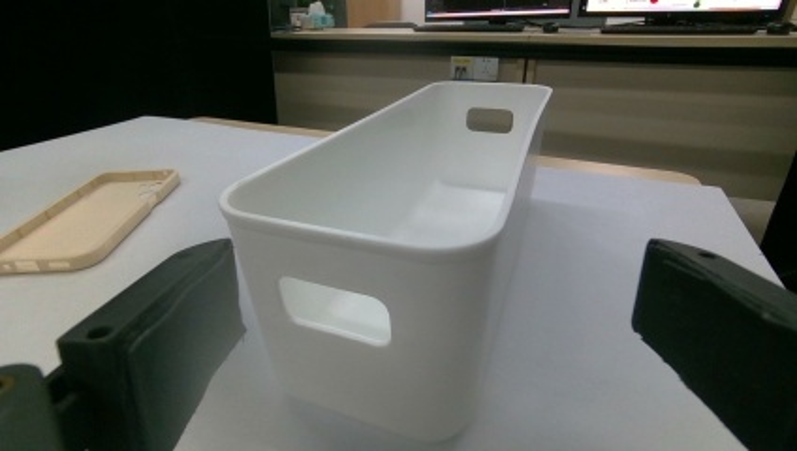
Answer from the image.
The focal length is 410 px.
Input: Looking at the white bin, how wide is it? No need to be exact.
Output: The width of the white bin is 95 mm.
